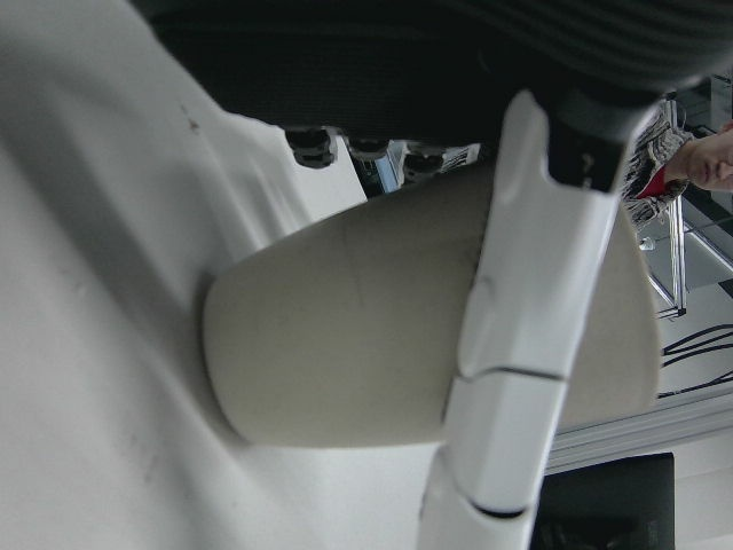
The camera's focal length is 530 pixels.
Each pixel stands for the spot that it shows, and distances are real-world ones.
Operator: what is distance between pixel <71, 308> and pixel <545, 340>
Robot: ~0.09 m
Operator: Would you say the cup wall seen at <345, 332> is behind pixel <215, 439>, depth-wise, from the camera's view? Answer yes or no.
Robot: no
